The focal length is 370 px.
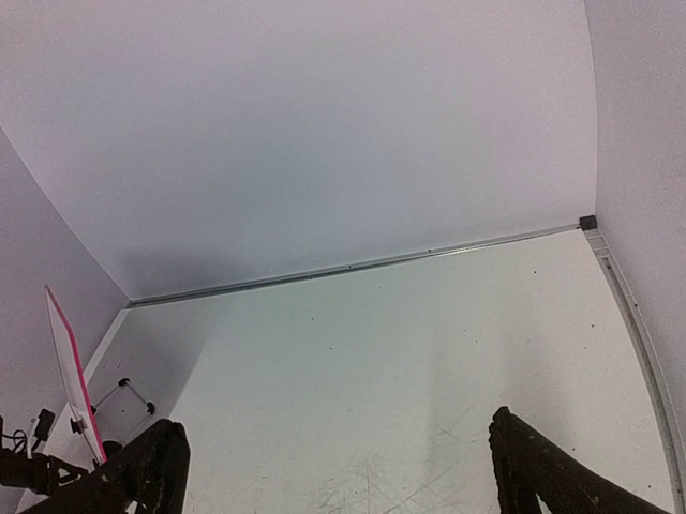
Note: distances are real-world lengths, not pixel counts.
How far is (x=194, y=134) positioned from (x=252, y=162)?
4.45 inches

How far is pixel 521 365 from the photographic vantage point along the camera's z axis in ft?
1.314

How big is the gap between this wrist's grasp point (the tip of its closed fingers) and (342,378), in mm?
418

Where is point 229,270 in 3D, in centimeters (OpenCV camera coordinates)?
(-23.1, 2.8, 78.8)

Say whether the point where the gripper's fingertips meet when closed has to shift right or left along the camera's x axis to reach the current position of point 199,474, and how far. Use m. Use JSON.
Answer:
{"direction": "left", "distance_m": 0.197}

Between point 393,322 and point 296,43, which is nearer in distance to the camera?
point 296,43

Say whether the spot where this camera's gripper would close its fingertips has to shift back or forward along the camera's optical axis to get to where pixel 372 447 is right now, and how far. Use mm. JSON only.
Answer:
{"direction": "forward", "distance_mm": 307}

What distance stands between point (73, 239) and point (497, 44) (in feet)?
3.396

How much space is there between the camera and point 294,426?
461mm

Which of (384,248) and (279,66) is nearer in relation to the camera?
(279,66)

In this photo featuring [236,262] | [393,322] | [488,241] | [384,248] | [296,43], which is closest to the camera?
[296,43]

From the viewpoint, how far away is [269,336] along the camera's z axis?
2.010 ft

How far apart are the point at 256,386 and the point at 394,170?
0.395 m

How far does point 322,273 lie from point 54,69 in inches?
26.57

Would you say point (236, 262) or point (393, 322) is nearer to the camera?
point (393, 322)

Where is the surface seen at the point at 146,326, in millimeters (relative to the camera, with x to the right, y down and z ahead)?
(-450, 163, 793)

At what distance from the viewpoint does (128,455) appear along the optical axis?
0.070 metres

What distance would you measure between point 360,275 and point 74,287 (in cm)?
75.2

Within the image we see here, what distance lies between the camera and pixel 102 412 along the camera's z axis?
24.41 inches

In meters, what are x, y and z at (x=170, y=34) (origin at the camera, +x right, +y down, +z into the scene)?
(-0.248, -0.336, 0.449)

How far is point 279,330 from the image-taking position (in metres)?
0.615

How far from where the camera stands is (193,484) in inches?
17.10

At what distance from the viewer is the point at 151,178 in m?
0.647

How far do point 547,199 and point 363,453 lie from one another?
0.470 meters

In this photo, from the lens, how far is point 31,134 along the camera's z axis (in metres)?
0.612

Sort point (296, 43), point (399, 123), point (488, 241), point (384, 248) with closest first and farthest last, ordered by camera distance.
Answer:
point (296, 43)
point (399, 123)
point (488, 241)
point (384, 248)

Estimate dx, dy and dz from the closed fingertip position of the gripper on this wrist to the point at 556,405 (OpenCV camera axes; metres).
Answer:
(0.247, 0.115, 0.249)
